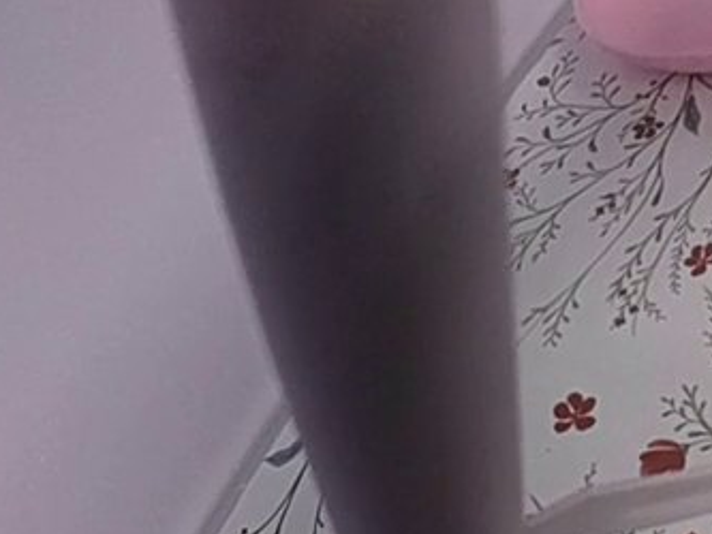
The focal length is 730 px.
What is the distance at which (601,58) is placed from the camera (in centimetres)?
36.9

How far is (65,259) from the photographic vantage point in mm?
311

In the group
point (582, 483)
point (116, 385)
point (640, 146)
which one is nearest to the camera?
point (582, 483)

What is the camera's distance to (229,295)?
358 mm

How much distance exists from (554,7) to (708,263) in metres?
0.28

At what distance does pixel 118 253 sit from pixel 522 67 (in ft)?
0.83

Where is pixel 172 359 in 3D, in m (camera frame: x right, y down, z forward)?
(-0.089, 0.043, 0.344)

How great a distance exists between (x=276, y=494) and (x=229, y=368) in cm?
7.6

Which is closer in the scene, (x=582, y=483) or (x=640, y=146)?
(x=582, y=483)

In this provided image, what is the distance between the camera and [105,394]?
32.4 centimetres

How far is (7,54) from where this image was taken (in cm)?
28.6

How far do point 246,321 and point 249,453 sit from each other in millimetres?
66

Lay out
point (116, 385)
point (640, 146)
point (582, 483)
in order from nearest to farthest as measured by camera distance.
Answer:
point (582, 483) → point (640, 146) → point (116, 385)

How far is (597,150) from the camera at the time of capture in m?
0.32

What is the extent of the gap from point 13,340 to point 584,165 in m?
0.27

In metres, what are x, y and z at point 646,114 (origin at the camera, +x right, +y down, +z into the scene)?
(0.133, -0.073, 0.316)

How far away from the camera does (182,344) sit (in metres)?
0.35

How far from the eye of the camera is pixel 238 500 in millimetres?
324

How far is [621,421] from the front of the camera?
0.22 metres

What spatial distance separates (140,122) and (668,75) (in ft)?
0.82

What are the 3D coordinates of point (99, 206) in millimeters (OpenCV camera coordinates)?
(-116, -28, 318)
